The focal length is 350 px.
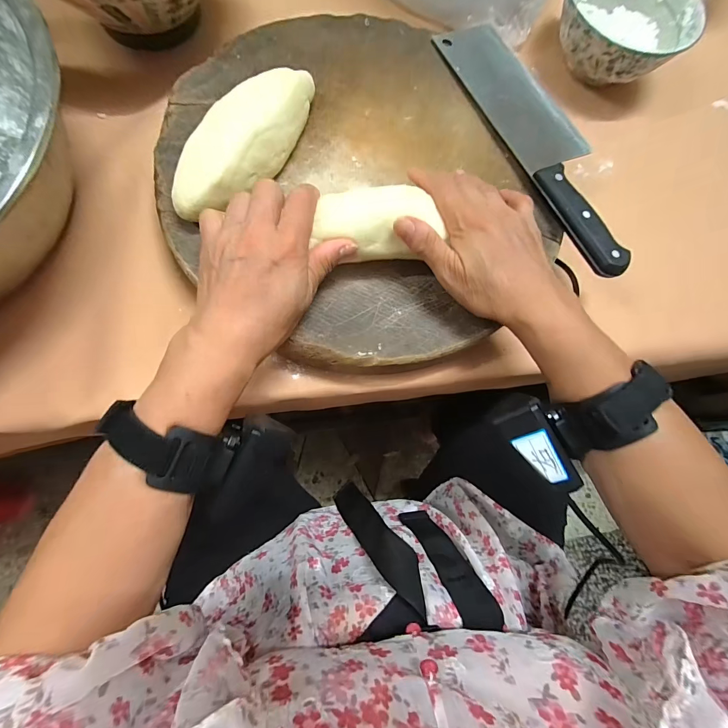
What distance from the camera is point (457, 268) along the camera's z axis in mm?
242

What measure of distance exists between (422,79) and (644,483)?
0.387m

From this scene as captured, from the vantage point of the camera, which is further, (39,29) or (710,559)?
(39,29)

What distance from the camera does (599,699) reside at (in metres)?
0.175

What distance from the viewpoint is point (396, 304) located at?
0.921 feet

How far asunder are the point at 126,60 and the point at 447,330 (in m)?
0.438

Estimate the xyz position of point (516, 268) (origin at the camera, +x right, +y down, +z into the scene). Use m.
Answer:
(0.104, -0.065, 0.237)

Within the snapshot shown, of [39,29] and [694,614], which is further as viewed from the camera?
[39,29]

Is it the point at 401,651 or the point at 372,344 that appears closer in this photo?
the point at 401,651

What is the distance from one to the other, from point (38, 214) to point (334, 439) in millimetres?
813

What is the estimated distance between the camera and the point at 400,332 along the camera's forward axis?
0.275m

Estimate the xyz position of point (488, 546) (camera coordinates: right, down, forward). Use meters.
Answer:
(0.120, 0.175, 0.334)

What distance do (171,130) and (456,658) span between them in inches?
17.08

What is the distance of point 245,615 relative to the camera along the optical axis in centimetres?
30.1

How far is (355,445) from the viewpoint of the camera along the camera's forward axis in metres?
0.979

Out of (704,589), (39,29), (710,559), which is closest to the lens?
(704,589)

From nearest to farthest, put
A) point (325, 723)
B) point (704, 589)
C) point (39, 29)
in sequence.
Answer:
point (325, 723)
point (704, 589)
point (39, 29)

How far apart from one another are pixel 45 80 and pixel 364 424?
86.3 cm

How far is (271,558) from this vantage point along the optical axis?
1.030 ft

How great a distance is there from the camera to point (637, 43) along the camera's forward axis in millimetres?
409

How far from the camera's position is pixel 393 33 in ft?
1.149

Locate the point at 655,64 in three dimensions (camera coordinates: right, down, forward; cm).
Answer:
(29.6, -30.5, 35.4)

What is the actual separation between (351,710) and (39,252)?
0.366m
